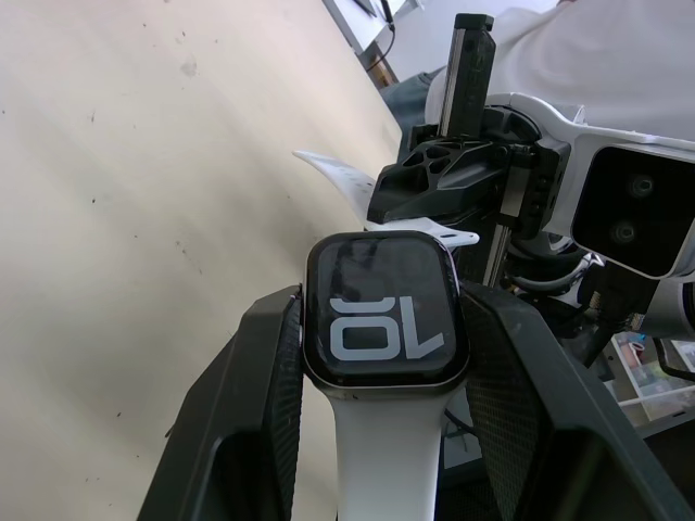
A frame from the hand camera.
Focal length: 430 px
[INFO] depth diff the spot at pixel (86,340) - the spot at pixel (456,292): 0.043 metres
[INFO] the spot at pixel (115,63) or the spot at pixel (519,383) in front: the spot at pixel (519,383)
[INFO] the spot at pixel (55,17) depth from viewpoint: 0.174 metres
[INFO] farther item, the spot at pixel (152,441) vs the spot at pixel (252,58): the spot at pixel (252,58)
